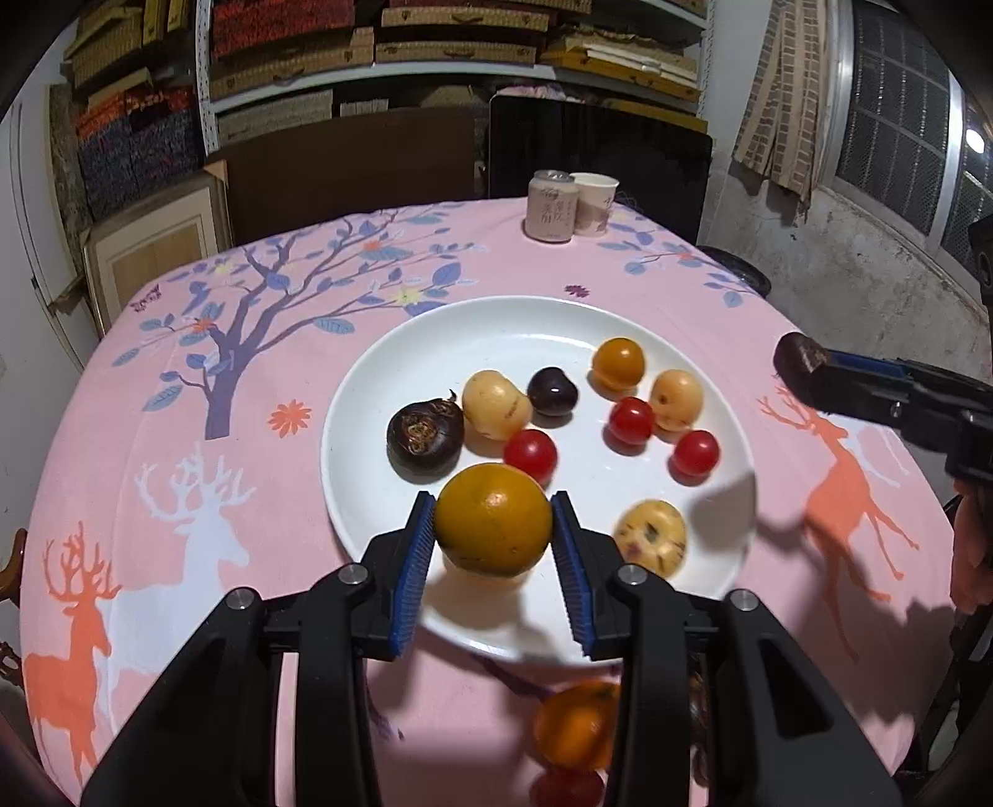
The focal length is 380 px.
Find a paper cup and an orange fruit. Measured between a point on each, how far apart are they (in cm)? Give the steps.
Paper cup: pixel (597, 189), depth ≈ 43.5 cm
Orange fruit: pixel (491, 511), depth ≈ 10.4 cm
Gap in the image plane ≈ 35.2 cm
Depth gap = 43.5 − 10.4 = 33.1 cm
Distance = √(gap in the image plane² + depth gap²) = √(35.2² + 33.1²) = 48.3 cm
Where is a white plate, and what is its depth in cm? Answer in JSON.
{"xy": [426, 357], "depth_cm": 26.5}
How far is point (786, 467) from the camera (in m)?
0.232
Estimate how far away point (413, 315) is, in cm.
33.5
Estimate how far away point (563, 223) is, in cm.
45.0
